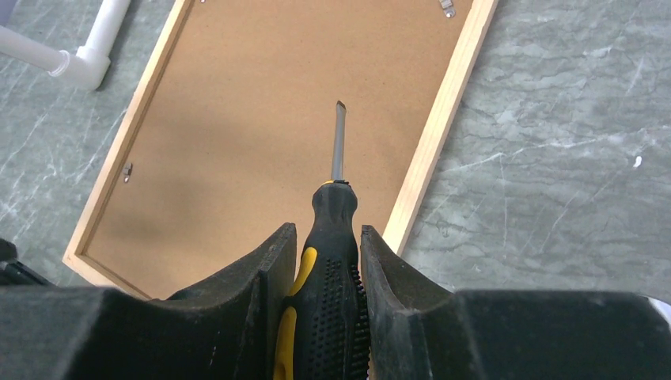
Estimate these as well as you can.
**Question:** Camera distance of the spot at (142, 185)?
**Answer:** 36.5 cm

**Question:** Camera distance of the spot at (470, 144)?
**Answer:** 26.5 cm

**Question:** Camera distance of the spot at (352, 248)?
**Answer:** 12.7 cm

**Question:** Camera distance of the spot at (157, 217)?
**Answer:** 34.9 cm

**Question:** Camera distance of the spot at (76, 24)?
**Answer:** 47.9 cm

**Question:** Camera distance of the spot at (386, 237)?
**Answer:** 25.7 cm

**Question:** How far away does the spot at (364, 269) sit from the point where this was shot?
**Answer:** 11.0 cm

